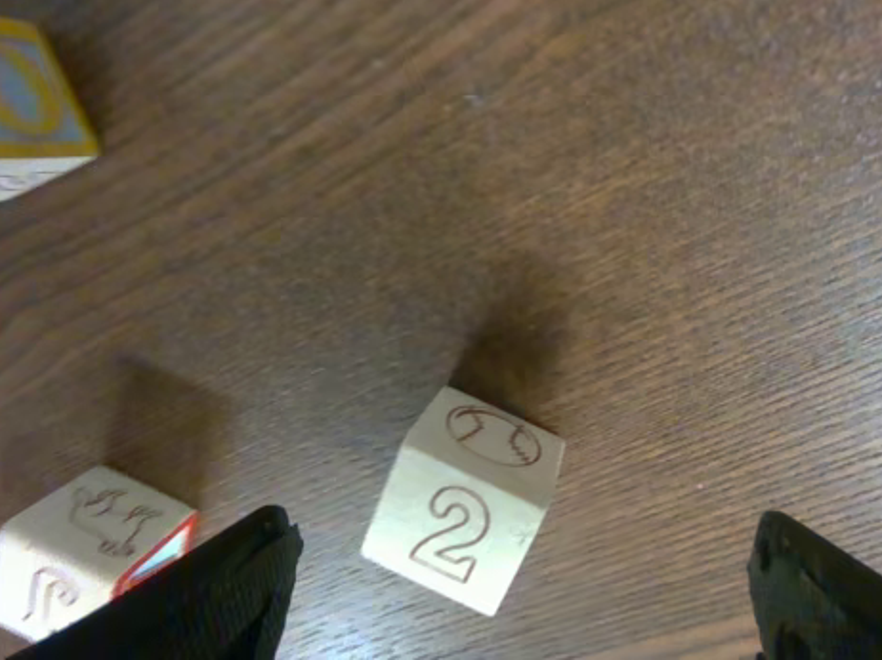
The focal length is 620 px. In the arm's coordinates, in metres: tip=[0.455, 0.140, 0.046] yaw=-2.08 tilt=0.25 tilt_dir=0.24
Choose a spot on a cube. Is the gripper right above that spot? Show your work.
Cube: pixel (94, 538)
Going straight down, the gripper lands at: (546, 450)
Gap right in the picture: about -0.109 m
Gap up in the picture: about -0.031 m
Picture right, in the arm's axes = (cos(yaw), sin(yaw)) = (cos(-2.08), sin(-2.08)) = (-0.487, -0.873)
Picture up, in the arm's axes = (-sin(yaw), cos(yaw)) = (0.873, -0.487)
Move = gap right * picture right + gap up * picture up = -0.109 * (-0.487, -0.873) + (-0.031) * (0.873, -0.487) = (0.026, 0.110) m
Target = tip + move = (0.455, 0.140) + (0.026, 0.110) = (0.481, 0.250) m
Length of the move = sqrt(0.026^2 + 0.110^2) = 0.113 m
Lined up (within 0.02 m)? 0.113 >= 0.02, so no
